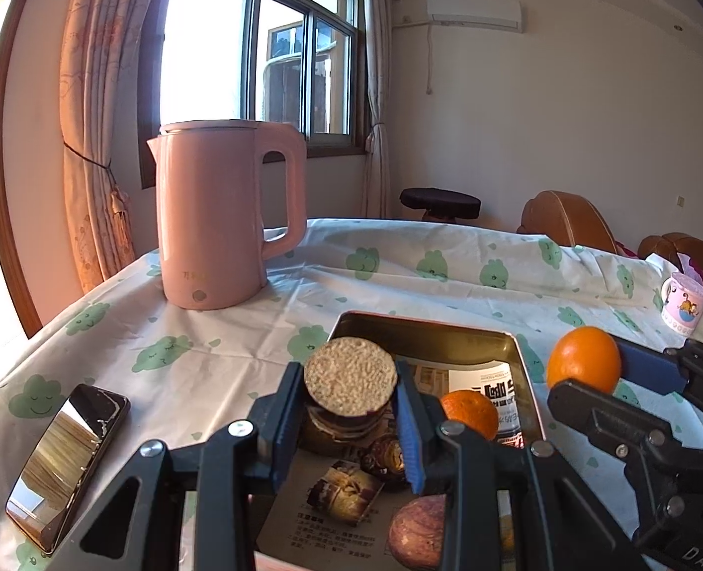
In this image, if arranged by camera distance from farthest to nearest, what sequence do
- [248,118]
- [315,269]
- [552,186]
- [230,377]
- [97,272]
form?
[552,186], [248,118], [97,272], [315,269], [230,377]

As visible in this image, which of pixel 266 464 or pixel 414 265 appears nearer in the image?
pixel 266 464

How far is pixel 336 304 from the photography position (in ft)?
1.131

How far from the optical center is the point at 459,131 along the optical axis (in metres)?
2.146

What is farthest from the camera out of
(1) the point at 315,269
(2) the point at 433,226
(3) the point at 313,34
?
(3) the point at 313,34

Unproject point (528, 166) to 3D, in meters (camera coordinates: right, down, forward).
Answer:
(1.422, -0.966, 2.008)

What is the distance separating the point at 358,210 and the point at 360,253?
1991mm

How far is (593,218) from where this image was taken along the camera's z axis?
3.627ft

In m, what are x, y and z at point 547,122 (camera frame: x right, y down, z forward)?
(1.550, -1.302, 1.784)

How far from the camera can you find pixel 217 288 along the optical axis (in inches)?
12.72

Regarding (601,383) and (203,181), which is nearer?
(601,383)

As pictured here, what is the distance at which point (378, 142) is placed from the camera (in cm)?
214.4

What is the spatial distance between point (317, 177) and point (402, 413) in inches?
71.43

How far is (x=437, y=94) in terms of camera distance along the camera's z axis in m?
2.080

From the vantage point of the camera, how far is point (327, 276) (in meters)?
0.390

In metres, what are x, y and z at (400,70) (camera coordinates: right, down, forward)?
(0.422, -1.836, 2.095)

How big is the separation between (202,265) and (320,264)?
6.34 inches

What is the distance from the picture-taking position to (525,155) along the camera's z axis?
198.8cm

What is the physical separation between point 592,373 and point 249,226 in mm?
339

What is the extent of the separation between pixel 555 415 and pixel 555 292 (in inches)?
14.75

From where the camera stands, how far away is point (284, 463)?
73 mm

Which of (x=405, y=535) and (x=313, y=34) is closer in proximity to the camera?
(x=405, y=535)

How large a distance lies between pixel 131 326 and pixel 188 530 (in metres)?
0.254
